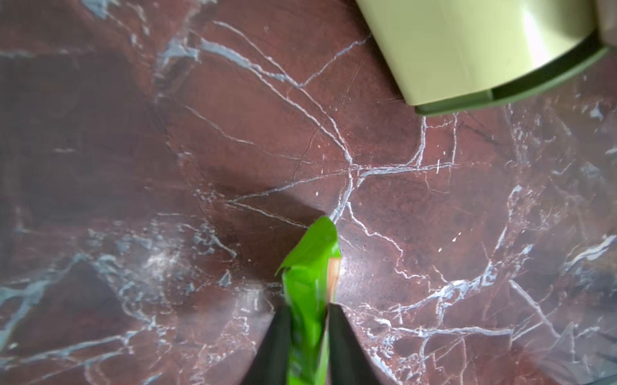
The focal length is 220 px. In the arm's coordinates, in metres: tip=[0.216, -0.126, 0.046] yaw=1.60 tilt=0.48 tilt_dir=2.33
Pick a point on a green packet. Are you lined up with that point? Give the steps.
Green packet: at (309, 283)
Where the gripper would land: (308, 313)
Gap right in the image: about -0.003 m
Gap up in the image: about 0.020 m
Image right, in the arm's axes = (cos(yaw), sin(yaw)) = (cos(1.60), sin(1.60)) = (-0.029, 1.000)
Image up, in the arm's axes = (-sin(yaw), cos(yaw)) = (-1.000, -0.029)
Move = gap right * image right + gap up * image up = -0.003 * (-0.029, 1.000) + 0.020 * (-1.000, -0.029) = (-0.020, -0.004) m
Goal = tip + move = (0.216, -0.126) + (-0.020, -0.004) = (0.196, -0.130) m
Distance to move = sqrt((-0.020)^2 + (-0.004)^2) = 0.02040 m
Lined up (within 0.02 m)? 0.02040 >= 0.02, so no
